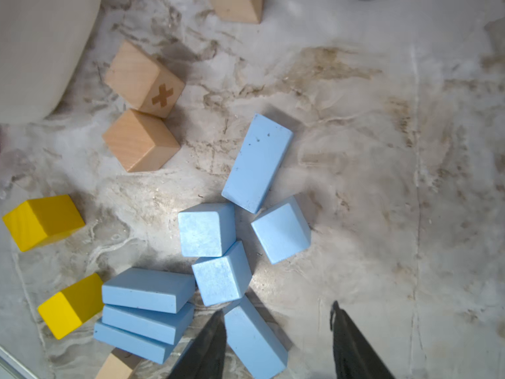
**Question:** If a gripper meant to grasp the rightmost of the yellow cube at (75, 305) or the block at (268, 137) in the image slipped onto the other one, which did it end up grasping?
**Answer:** the yellow cube

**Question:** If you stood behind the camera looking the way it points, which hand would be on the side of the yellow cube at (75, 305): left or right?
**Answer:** left

